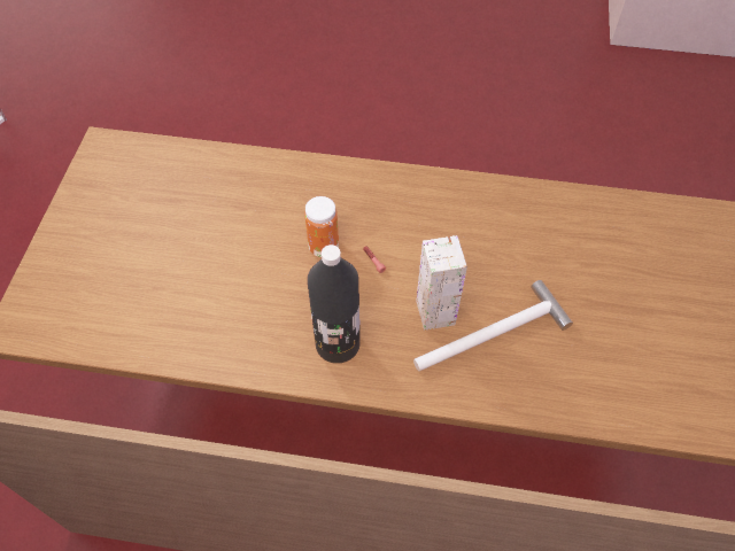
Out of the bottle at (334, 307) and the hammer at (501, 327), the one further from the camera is the hammer.
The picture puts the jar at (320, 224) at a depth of 1.4 m.
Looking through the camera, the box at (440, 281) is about 1.3 m away.
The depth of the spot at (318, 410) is 2.1 m.
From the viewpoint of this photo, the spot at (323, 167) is 1.7 m away.
